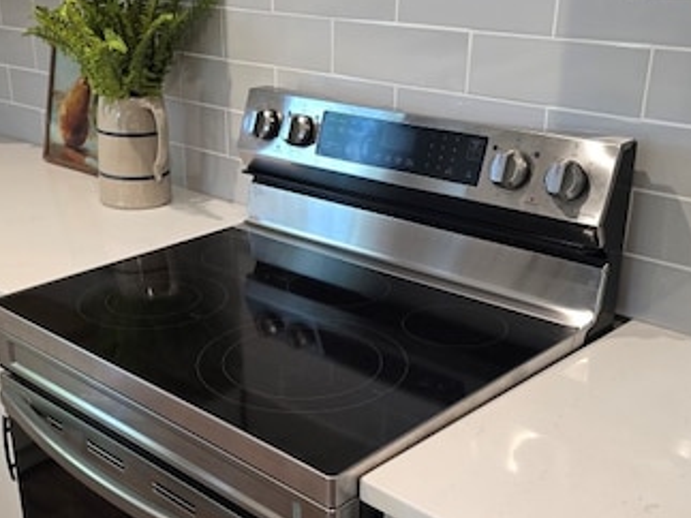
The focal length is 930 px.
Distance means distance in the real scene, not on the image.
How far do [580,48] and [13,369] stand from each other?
929mm

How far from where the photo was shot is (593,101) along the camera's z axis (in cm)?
131

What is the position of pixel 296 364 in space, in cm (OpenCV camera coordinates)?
(-6, 13, 116)

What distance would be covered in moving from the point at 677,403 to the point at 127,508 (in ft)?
2.29

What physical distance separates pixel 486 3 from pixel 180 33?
62 cm

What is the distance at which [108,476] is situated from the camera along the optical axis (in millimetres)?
1209

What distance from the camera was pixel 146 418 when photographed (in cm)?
112

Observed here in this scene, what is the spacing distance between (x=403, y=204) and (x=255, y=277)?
10.0 inches

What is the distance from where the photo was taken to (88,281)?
1.42 meters

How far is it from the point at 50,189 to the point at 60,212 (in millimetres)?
186

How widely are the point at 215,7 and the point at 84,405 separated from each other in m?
0.87

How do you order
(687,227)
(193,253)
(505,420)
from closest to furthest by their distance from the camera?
(505,420)
(687,227)
(193,253)

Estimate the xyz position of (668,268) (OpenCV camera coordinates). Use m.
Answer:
(0.44, 0.02, 1.30)

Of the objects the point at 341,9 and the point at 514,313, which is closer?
the point at 514,313

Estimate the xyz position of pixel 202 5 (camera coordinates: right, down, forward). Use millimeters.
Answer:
(-264, -461, 1727)

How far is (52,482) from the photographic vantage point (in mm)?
1361

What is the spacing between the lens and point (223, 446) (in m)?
1.02

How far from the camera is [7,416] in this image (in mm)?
1431

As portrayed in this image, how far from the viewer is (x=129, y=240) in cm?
163

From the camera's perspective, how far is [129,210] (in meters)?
1.79

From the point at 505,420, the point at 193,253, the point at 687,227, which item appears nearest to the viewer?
the point at 505,420

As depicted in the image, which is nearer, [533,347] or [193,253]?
[533,347]
